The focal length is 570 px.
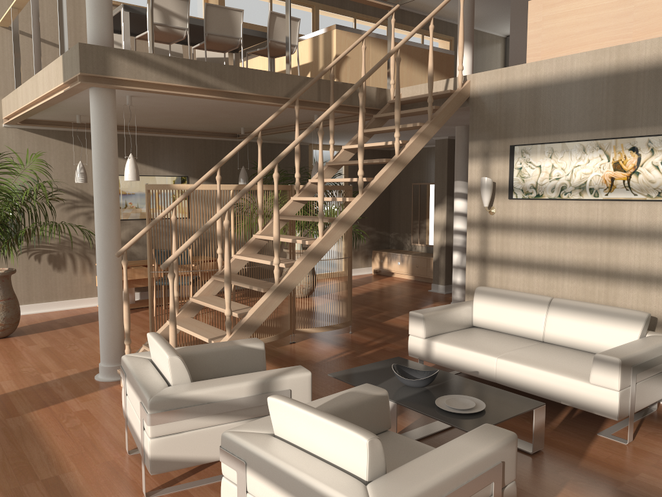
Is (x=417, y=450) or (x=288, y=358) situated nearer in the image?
(x=417, y=450)

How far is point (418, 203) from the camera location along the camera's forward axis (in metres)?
10.7

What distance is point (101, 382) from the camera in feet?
15.6

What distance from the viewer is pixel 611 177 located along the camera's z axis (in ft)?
14.8

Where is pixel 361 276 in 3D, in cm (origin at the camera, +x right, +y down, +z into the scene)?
(58, 51, 1075)

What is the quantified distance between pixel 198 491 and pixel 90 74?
10.4 feet

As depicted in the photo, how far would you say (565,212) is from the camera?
191 inches

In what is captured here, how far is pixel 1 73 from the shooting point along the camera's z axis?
7040mm

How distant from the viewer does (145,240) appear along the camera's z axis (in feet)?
27.3

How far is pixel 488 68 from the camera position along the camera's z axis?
1282 cm

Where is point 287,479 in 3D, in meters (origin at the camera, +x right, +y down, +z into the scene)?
(-0.16, 0.84, 2.10)

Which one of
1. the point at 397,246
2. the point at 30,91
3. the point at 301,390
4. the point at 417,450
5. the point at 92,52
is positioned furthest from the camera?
the point at 397,246

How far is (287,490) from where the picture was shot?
2104 millimetres

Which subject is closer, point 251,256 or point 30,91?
point 251,256

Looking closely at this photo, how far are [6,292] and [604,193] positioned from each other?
19.5ft

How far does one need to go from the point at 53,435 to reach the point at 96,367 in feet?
4.81

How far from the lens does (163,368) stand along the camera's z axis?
3.15 meters

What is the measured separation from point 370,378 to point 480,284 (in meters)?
2.10

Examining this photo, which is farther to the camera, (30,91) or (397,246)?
(397,246)

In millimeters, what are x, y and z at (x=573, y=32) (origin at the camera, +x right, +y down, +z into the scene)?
(2071, -1850, 4905)

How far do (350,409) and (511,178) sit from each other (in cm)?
326

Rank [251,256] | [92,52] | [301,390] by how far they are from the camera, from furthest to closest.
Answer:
[251,256] > [92,52] > [301,390]

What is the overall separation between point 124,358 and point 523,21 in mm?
8247
